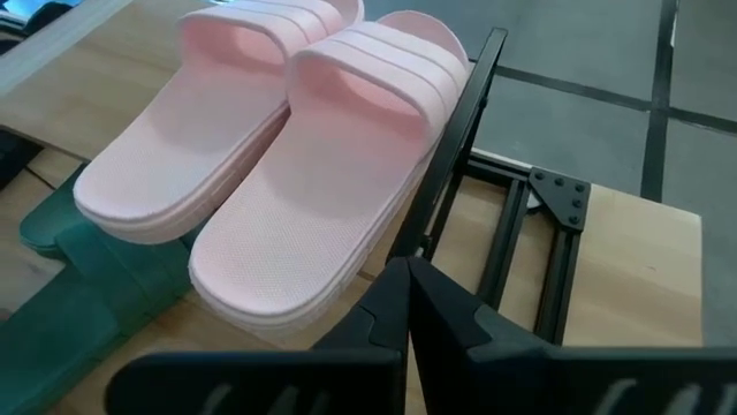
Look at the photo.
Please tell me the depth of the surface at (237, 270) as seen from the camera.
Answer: 179 millimeters
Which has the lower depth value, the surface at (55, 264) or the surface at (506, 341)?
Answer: the surface at (506, 341)
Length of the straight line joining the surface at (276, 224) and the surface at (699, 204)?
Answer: 1560 millimeters
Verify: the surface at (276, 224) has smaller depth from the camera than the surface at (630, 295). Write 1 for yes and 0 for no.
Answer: 1
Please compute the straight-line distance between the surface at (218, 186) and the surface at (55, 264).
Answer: 301 millimeters
